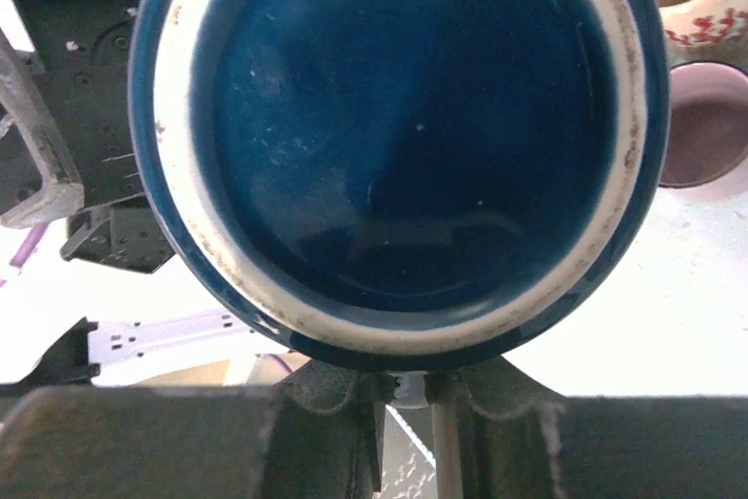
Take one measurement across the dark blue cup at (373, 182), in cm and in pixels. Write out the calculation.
True span ~ 8.8 cm
Endpoints: (145, 182), (656, 182)
Apparent span = 656 - 145 = 511 px
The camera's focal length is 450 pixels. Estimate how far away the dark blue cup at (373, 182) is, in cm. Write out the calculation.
Distance from the camera = focal length * true span / apparent span = 450 * 8.8 / 511 = 7.7 cm
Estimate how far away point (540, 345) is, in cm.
46.6
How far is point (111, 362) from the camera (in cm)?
43.8
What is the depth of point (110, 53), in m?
0.172
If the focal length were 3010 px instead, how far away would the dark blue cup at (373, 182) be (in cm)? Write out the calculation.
Distance from the camera = focal length * true span / apparent span = 3010 * 8.8 / 511 = 51.8 cm
